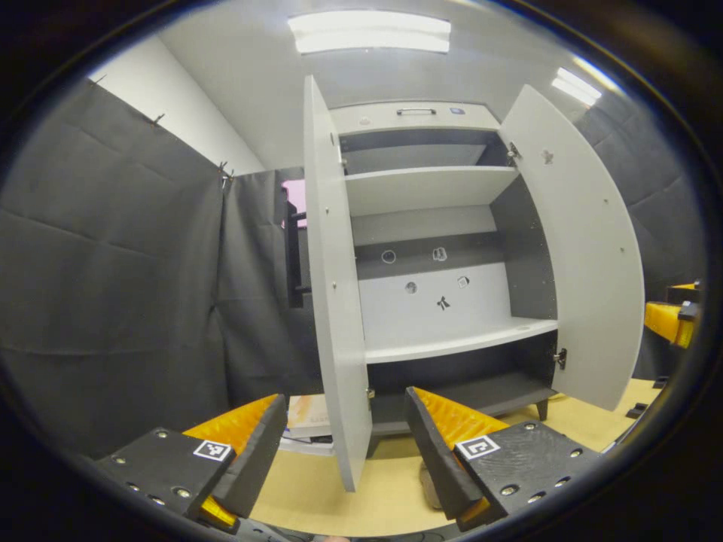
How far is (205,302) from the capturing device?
105.8 centimetres

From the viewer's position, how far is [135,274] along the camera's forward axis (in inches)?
26.54

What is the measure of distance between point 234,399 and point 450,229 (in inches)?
56.84

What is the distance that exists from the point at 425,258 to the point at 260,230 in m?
0.959

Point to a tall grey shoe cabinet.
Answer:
(443, 191)

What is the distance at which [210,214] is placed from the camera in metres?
1.214

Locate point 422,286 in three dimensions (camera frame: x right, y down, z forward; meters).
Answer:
(0.189, 0.054, 0.729)

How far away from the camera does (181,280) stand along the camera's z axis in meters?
0.933

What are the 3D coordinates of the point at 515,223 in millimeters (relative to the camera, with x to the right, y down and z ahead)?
(546, -186, 709)

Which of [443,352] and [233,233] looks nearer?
[443,352]

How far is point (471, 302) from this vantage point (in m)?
0.693

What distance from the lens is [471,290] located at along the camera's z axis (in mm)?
700

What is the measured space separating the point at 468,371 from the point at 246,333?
106.8 centimetres

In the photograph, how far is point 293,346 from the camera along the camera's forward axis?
3.756 feet

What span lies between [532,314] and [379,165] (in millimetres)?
801

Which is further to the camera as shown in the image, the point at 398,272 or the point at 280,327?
the point at 280,327

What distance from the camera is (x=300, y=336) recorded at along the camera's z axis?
1.156m

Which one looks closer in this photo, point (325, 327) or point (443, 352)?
point (325, 327)
